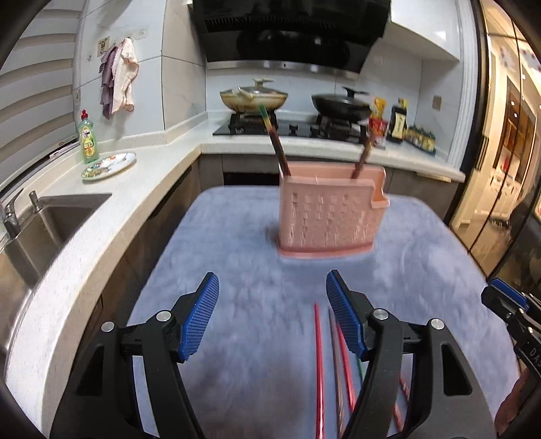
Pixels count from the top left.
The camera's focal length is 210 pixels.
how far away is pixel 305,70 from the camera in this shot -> I'd say 97.3 cm.
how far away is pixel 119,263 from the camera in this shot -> I'd say 29.6 cm.
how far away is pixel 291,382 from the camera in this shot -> I'd say 18.5 cm.
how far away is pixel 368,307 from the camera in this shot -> I'd say 8.0 cm.
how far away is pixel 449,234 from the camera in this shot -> I'd say 40.6 cm.
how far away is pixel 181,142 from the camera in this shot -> I'd say 71.2 cm.
